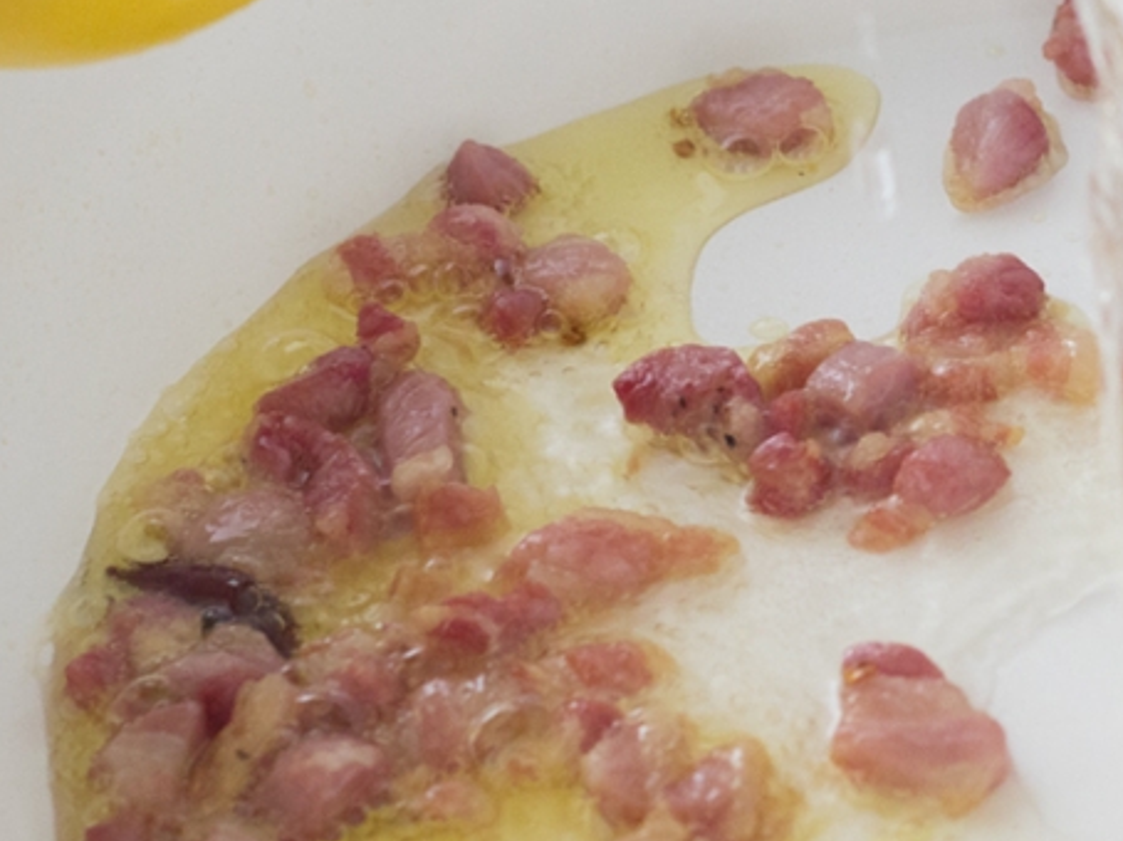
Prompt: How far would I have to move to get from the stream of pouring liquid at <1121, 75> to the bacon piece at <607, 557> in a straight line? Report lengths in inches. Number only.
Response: 3.3

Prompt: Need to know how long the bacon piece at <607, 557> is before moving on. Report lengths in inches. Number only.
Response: 1.2

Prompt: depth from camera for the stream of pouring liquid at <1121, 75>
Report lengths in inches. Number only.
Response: 20.6

